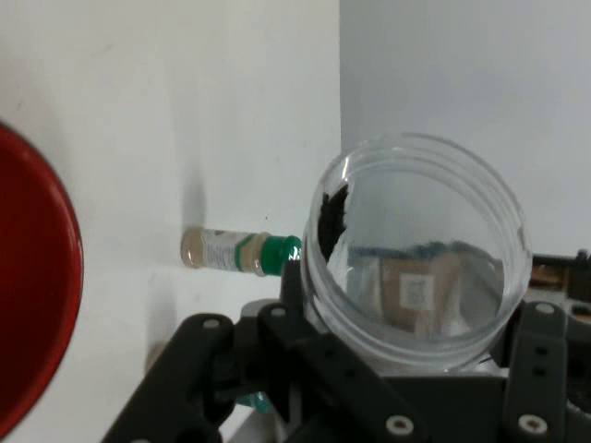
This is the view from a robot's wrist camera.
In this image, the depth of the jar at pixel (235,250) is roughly 45.5 centimeters.
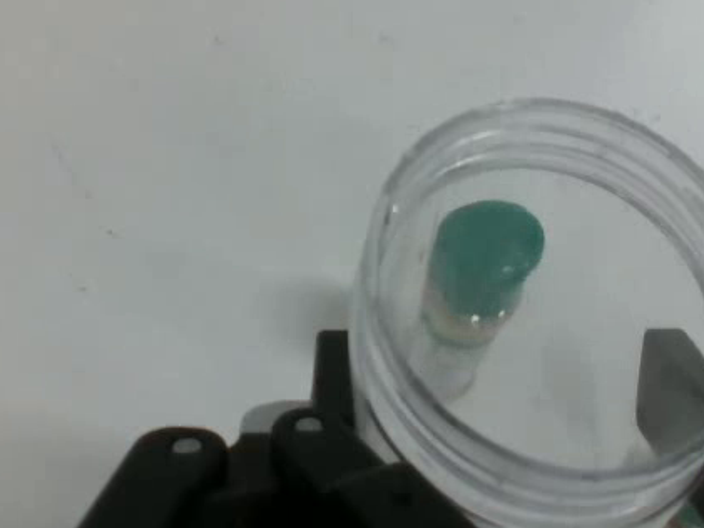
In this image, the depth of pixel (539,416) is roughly 41.3 centimeters.
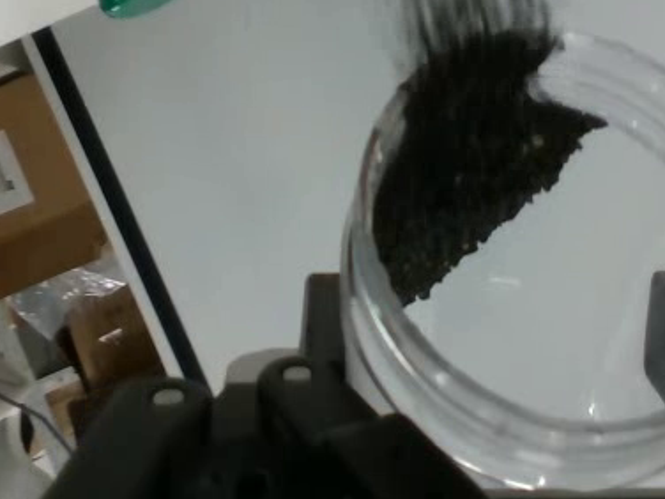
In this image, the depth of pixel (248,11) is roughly 95.6 centimeters.
